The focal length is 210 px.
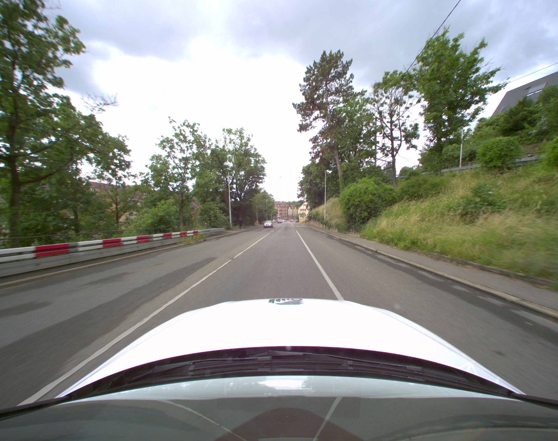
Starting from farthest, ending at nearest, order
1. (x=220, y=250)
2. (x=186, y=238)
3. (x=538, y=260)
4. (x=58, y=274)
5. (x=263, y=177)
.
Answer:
1. (x=263, y=177)
2. (x=186, y=238)
3. (x=220, y=250)
4. (x=58, y=274)
5. (x=538, y=260)

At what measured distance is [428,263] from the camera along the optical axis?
6.68 metres

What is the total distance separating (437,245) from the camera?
767 cm

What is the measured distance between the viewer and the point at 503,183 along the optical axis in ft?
44.1

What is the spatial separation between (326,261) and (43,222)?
20262 millimetres

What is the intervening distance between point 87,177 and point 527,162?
35.5m

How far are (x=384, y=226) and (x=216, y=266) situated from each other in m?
9.73

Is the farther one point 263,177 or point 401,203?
point 263,177

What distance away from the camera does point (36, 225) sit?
57.5ft

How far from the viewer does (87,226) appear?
20441 mm

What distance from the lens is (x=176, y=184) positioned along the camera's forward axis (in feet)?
75.6

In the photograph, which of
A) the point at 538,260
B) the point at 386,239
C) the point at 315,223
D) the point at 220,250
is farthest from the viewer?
the point at 315,223

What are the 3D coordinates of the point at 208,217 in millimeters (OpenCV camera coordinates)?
(-8798, -202, 24713)

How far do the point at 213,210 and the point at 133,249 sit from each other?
15586 mm

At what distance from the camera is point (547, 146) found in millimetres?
11598

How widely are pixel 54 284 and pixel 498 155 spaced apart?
2353cm

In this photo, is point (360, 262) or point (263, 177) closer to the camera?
point (360, 262)

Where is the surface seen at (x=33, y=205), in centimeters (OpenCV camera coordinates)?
(-2104, -110, 1762)

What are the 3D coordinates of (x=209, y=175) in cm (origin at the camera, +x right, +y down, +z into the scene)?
(-912, -537, 2592)

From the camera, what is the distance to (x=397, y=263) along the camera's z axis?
7126mm

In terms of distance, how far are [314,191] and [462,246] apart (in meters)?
50.8

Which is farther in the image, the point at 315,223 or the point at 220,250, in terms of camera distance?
the point at 315,223

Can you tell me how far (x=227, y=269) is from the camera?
634 cm
